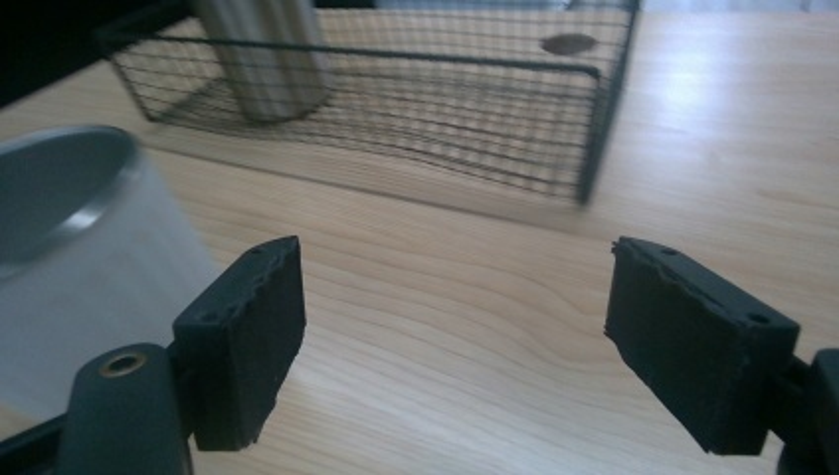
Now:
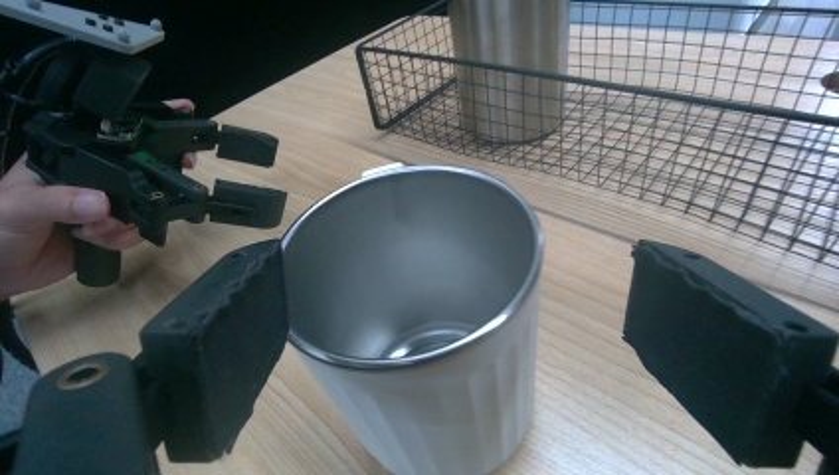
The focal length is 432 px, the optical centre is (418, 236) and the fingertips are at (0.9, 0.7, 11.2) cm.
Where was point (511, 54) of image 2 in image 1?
[257, 30]
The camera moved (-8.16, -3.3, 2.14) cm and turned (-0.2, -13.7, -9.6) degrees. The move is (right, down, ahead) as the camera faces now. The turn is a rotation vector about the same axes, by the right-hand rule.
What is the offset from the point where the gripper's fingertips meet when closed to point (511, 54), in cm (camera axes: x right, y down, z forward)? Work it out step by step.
Same point in image 1: (257, 30)
Lens distortion: small
Without the rotation = (257, 30) rotated by (0.2, 13.7, 9.6) degrees = (401, 24)
Parallax in x = 401 - 511 = -110 px
Pixels from centre = 401 - 418 = -17 px
Depth = (focal length × move right - pixels from centre × move ahead) / parallax = (432 × (-8.16) - (-17) × 2.14) / (-110) = (-3525.12 - (-36.38)) / (-110) = -3488.74 / (-110) = 31.7 cm
Right of the camera ≈ 6.9 cm
Down from the camera ≈ -13.5 cm
Offset = (right, down, depth) - fingertips = (6.9, -13.5, 31.7) - (0.9, 0.7, 11.2) = (6.0, -14.2, 20.5) cm
Would the fingertips close on that exact spot? no
